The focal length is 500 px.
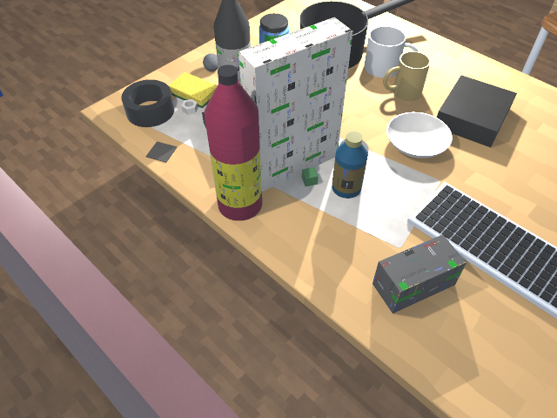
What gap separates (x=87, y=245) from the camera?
1.701 meters

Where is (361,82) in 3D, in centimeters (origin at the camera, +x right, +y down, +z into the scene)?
(20.5, -31.2, 123.9)

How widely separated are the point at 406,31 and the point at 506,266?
0.773 meters

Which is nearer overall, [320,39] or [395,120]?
[320,39]

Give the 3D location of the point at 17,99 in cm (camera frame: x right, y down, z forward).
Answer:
(-113.4, -47.5, 218.7)

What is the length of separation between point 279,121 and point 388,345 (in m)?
0.424

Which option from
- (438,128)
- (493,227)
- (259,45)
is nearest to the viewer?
(259,45)

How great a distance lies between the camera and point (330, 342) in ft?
4.852

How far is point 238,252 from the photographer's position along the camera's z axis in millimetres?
1682

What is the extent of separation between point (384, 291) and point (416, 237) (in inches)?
6.07

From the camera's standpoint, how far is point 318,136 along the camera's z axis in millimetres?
993

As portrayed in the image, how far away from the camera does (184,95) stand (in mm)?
1179

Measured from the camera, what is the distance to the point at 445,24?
255.6 cm

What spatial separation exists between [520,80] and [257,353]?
101.2 cm

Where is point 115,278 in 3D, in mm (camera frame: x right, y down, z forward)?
(-525, 223, 1619)

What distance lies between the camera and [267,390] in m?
1.391

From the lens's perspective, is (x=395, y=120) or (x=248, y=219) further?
(x=395, y=120)

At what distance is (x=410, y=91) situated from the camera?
1.171 metres

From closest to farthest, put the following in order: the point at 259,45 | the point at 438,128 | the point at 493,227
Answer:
the point at 259,45 → the point at 493,227 → the point at 438,128

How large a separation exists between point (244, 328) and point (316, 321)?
0.219m

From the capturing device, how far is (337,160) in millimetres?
946

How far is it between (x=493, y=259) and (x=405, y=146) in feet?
1.047

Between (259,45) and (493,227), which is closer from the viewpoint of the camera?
(259,45)
